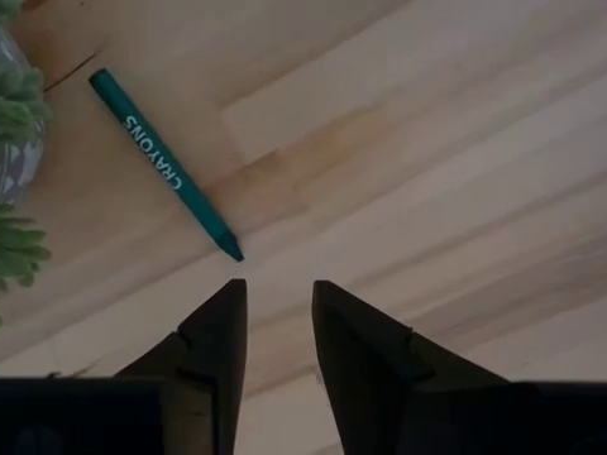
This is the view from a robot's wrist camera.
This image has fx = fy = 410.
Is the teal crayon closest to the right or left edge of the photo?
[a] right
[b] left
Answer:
b
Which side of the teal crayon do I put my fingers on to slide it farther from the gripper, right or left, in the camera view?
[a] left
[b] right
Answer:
b
